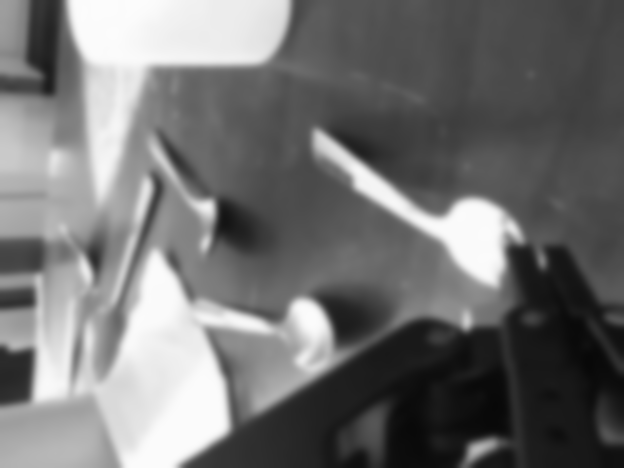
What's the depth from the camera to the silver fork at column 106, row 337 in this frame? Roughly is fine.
Roughly 563 mm
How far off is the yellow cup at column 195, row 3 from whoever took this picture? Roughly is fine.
Roughly 306 mm
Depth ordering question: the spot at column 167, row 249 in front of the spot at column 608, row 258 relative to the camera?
No
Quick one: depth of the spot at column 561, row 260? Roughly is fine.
Roughly 150 mm
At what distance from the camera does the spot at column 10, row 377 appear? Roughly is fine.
Roughly 1614 mm
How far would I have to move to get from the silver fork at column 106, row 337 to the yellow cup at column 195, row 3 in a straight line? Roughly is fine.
Roughly 335 mm
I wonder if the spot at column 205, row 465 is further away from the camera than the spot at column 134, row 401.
No
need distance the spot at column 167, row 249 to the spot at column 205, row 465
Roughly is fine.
Roughly 388 mm
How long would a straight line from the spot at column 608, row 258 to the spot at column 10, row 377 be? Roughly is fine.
Roughly 1628 mm
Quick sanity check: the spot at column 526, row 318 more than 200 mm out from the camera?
No
